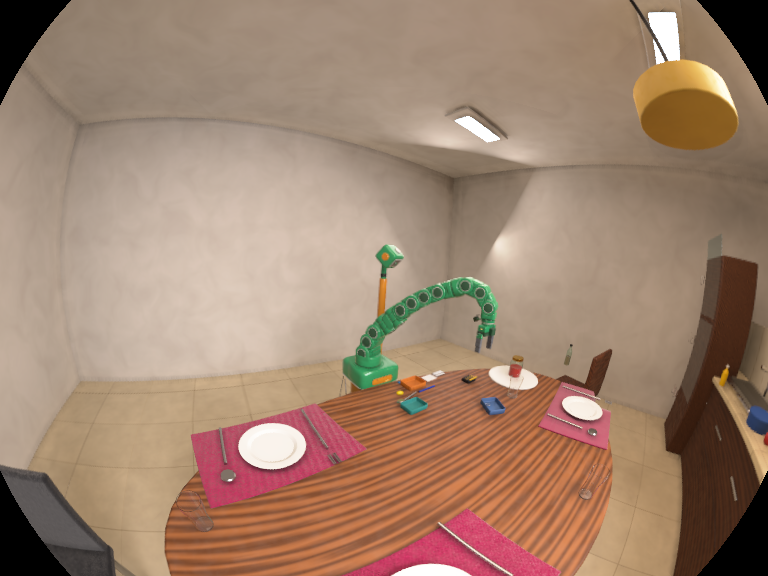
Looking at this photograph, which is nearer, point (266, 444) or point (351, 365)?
point (266, 444)

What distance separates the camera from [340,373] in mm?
3185

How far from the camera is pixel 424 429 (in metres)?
1.130

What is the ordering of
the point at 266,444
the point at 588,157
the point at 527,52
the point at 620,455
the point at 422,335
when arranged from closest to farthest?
the point at 266,444
the point at 527,52
the point at 620,455
the point at 588,157
the point at 422,335

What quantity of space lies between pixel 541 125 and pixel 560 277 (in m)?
2.018

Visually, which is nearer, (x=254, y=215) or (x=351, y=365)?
(x=351, y=365)

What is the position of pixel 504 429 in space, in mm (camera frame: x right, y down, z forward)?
(629, 738, 1094)

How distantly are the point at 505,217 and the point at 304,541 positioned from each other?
425.9 cm

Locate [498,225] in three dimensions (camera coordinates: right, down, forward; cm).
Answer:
(183.6, -100.2, 374.9)

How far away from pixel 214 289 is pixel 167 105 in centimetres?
217.9

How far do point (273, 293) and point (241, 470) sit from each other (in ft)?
7.973

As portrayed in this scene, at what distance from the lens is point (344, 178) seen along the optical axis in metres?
3.195

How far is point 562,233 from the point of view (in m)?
2.889

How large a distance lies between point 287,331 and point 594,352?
13.358 ft

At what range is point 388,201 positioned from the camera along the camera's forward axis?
366.4 centimetres

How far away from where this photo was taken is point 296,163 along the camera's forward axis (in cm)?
278.2

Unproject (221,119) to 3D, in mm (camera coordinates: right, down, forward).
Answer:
(-1891, -1961, 2105)

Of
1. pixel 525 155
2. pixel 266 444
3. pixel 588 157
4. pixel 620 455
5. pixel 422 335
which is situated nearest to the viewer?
pixel 266 444

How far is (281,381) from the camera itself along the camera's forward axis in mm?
2782

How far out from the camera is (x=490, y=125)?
7.078 ft

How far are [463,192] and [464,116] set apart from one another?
7.473ft

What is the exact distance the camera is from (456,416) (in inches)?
48.78

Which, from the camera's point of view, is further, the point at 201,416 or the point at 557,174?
the point at 557,174
